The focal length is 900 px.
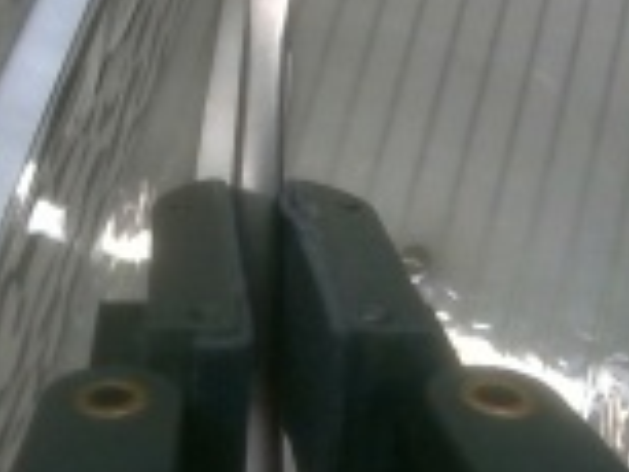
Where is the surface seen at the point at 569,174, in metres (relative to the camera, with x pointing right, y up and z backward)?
(0.061, 0.016, -0.232)

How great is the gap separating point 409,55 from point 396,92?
0.035ft

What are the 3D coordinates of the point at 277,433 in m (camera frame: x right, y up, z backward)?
(-0.004, -0.020, -0.093)

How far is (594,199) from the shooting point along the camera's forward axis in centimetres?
23.1

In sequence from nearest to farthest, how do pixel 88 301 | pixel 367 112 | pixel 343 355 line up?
pixel 343 355
pixel 88 301
pixel 367 112

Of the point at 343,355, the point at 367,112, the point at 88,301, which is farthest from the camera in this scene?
the point at 367,112

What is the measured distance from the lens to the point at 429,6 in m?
0.237

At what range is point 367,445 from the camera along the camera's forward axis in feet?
0.261

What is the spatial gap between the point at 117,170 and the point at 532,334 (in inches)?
4.18

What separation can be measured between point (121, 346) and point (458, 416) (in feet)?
0.111

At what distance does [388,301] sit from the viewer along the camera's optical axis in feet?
0.280

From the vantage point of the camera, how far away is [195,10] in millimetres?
228

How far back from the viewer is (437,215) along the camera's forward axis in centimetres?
22.5

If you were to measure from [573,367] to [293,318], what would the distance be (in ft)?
0.479

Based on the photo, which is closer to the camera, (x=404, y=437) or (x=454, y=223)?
(x=404, y=437)

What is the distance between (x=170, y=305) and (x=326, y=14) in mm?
164

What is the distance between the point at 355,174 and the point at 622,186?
6.5 centimetres

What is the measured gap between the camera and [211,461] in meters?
0.079

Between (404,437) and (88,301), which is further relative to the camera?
(88,301)

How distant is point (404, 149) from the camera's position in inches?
8.98

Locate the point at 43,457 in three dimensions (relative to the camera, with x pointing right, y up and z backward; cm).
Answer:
(-2.0, -1.6, -6.4)

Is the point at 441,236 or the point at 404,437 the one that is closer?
the point at 404,437

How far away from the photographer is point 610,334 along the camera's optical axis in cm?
22.4
